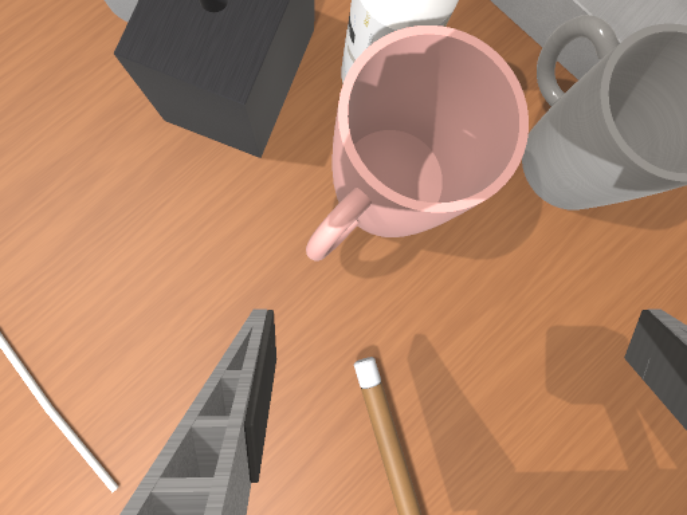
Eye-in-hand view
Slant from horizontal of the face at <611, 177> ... 88°
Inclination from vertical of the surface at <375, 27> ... 0°
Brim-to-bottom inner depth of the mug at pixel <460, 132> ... 9.5 cm
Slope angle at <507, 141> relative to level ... 90°
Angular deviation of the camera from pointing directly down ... 8°
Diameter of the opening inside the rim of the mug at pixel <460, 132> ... 7.0 cm
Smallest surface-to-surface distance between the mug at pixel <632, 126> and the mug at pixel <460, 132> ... 4.0 cm
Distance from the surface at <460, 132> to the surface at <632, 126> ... 11.4 cm
